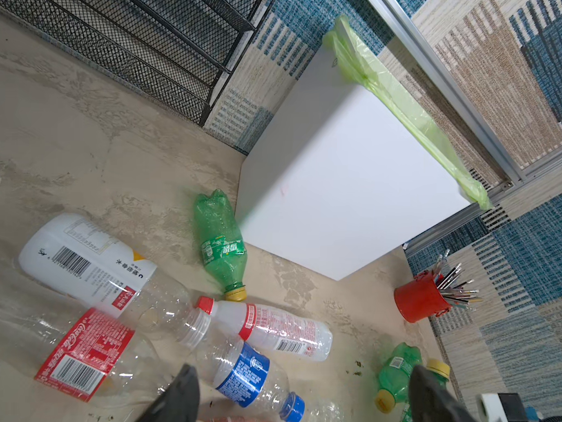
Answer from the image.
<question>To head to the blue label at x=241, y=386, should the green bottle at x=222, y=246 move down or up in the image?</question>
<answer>Down.</answer>
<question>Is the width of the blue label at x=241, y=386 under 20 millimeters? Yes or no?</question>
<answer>No.</answer>
